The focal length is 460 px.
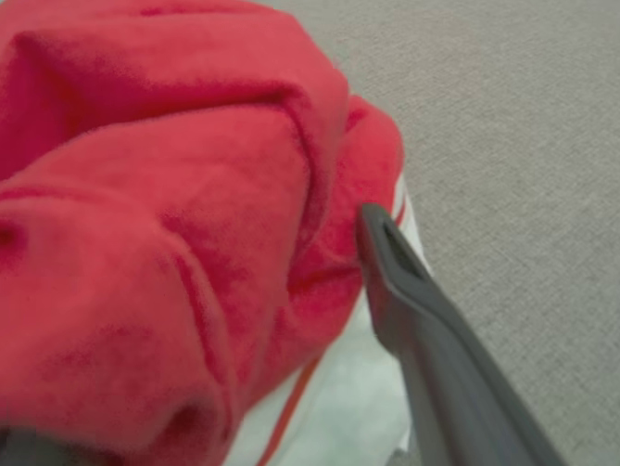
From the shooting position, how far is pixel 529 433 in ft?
0.208

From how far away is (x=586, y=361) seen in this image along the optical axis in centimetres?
18.0

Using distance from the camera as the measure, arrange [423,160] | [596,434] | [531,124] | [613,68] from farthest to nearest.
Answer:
[613,68]
[531,124]
[423,160]
[596,434]

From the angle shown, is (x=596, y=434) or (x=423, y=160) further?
(x=423, y=160)

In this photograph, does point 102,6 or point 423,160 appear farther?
point 423,160

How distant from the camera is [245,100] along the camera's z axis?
0.087 m

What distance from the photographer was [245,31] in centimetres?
9.5

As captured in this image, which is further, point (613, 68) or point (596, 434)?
point (613, 68)

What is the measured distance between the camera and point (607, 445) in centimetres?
16.3

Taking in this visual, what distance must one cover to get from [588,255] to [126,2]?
210 millimetres

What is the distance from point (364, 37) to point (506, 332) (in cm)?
22.9

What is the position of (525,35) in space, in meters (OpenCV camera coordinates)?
(0.162, -0.148, 0.338)

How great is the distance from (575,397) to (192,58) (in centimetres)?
17.2

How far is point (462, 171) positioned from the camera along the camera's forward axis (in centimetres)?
23.5

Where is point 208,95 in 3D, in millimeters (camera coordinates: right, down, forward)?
(-20, -27, 84)

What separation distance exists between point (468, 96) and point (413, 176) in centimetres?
8.7

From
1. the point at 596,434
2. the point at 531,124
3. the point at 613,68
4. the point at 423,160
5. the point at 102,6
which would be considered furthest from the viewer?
the point at 613,68

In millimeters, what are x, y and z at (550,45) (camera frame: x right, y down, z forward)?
(175, -137, 331)

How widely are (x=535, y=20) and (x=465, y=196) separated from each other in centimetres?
22.7

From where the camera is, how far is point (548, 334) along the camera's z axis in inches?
7.28

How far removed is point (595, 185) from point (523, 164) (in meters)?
0.037

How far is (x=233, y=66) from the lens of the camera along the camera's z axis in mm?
87

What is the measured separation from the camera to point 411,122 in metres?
0.257
